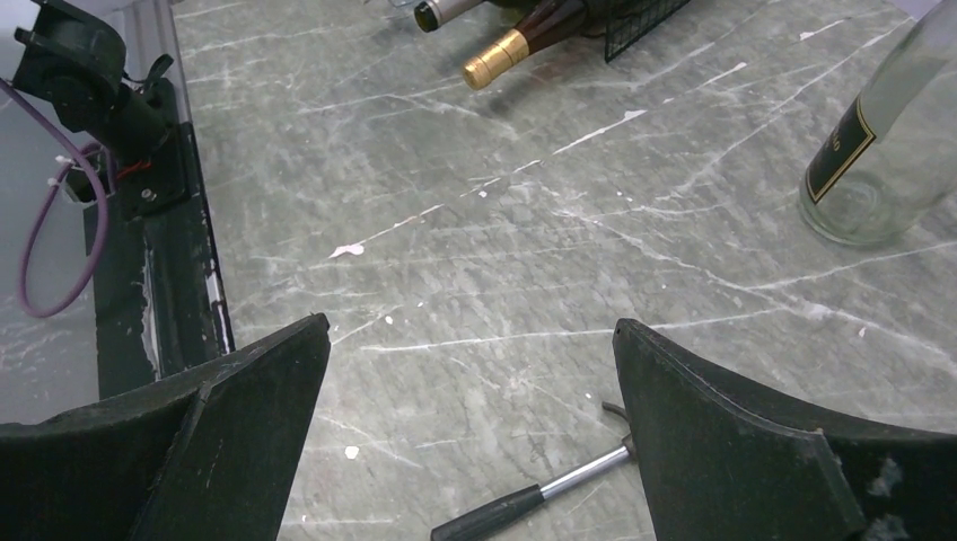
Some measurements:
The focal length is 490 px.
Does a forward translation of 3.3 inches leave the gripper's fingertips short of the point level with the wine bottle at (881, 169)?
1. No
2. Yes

2. Yes

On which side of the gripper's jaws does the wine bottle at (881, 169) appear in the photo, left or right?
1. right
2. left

1. right

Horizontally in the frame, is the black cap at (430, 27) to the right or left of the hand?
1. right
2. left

2. left

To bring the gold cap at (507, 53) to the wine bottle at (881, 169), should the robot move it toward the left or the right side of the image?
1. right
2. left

1. right

